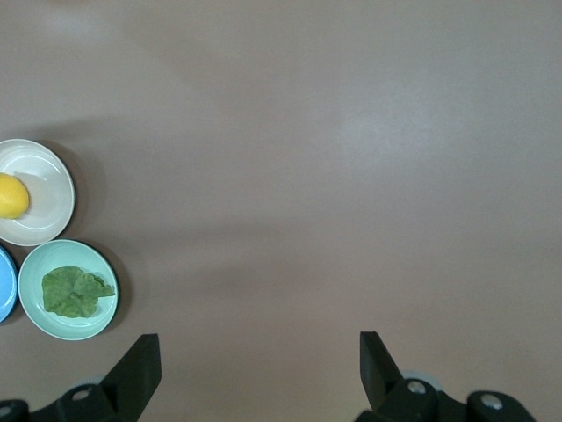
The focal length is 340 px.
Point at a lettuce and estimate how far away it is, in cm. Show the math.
Location: (73, 290)
Opposite edges: (78, 267), (78, 316)
Apparent size = 316 − 267 = 49 px
Real size ≈ 9.7 cm
Depth = focal length × real size ÷ apparent size = 340 × 9.7 ÷ 49 = 67.3 cm
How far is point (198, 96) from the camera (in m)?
0.593
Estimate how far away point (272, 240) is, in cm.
61.5
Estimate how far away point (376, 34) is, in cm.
55.7
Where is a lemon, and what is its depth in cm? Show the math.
Location: (14, 197)
Opposite edges: (14, 177), (14, 218)
Apparent size = 218 − 177 = 41 px
Real size ≈ 7.4 cm
Depth = focal length × real size ÷ apparent size = 340 × 7.4 ÷ 41 = 61.4 cm
